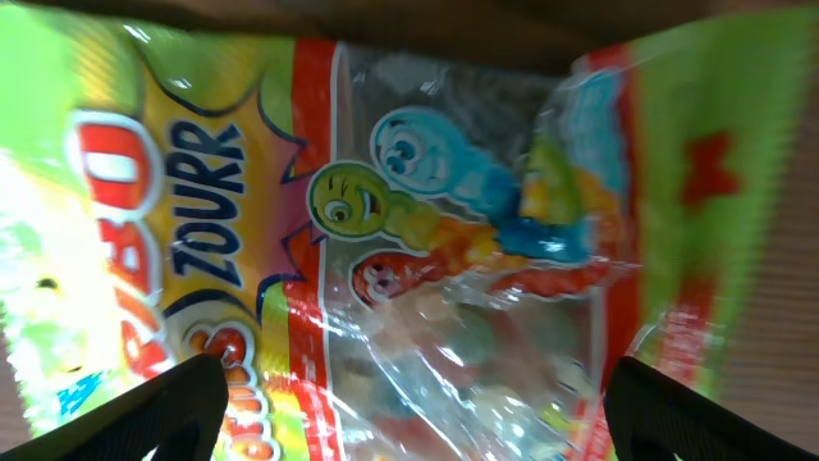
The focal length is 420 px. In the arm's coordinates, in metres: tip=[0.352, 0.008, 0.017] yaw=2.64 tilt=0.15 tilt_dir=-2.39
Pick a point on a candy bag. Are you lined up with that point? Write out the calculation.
Candy bag: at (360, 218)
Where the gripper would land: (407, 365)
Gap right in the picture ≈ -0.011 m
Gap up in the picture ≈ 0.036 m
Picture right, in the arm's axes = (cos(yaw), sin(yaw)) = (cos(2.64), sin(2.64)) = (-0.877, 0.481)
Picture up, in the arm's axes = (-sin(yaw), cos(yaw)) = (-0.481, -0.877)
Move = gap right × picture right + gap up × picture up = -0.011 × (-0.877, 0.481) + 0.036 × (-0.481, -0.877) = (-0.008, -0.037) m
New position = tip + move = (0.352, 0.008) + (-0.008, -0.037) = (0.344, -0.029) m
Distance to move = √((-0.008)² + (-0.037)²) = 0.038 m
Lined up (within 0.02 m)? 0.038 ≥ 0.02, so no
